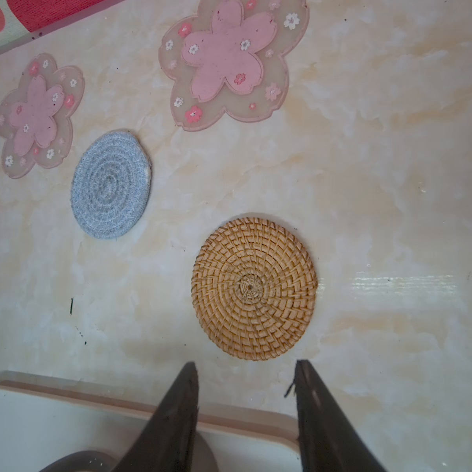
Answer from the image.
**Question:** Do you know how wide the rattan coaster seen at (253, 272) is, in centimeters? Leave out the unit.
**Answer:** 10.5

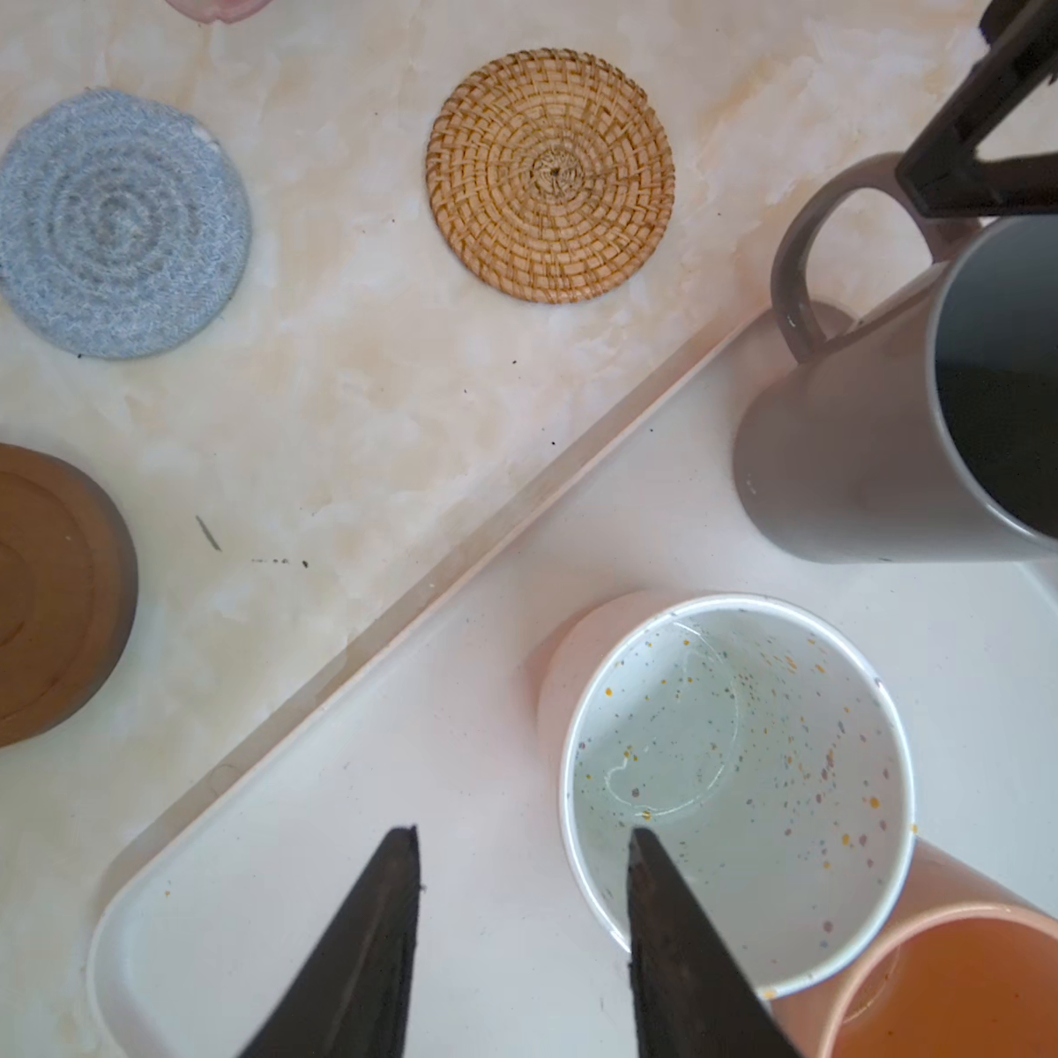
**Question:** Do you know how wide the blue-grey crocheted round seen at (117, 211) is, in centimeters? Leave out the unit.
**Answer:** 10.2

